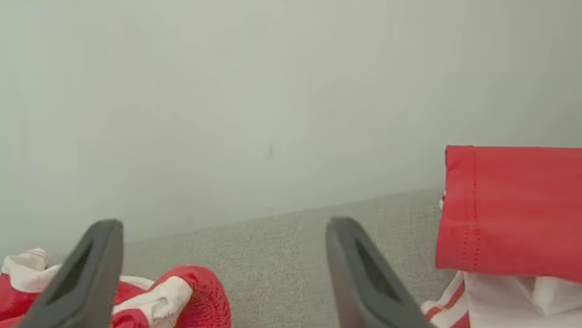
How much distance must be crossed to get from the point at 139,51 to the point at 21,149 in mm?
196

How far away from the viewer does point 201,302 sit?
228 mm

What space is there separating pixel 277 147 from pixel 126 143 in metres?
0.168

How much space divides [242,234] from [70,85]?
0.887ft

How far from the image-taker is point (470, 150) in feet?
1.147

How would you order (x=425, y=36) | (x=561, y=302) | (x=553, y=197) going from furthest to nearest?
(x=425, y=36) → (x=553, y=197) → (x=561, y=302)

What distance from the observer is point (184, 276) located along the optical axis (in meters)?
0.229

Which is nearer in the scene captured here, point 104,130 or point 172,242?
point 172,242

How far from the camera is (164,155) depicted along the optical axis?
1.814 ft

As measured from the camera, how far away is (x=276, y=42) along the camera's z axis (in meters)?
0.492

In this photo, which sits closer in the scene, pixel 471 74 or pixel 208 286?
pixel 208 286

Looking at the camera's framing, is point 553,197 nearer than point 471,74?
Yes

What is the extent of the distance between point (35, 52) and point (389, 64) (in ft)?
1.177

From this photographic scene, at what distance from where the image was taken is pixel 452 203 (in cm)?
29.0

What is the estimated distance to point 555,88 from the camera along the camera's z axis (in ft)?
1.619

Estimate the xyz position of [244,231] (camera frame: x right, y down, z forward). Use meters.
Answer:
(-0.037, 0.055, 0.405)

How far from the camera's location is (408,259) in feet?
1.025

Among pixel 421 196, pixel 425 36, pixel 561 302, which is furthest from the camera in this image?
pixel 425 36

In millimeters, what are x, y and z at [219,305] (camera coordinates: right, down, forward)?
(-33, 66, 234)

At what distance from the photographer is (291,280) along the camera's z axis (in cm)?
31.8

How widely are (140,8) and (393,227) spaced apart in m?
0.318

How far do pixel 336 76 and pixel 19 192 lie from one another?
0.402 meters

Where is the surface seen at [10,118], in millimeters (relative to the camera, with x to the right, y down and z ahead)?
(-315, -51, 546)
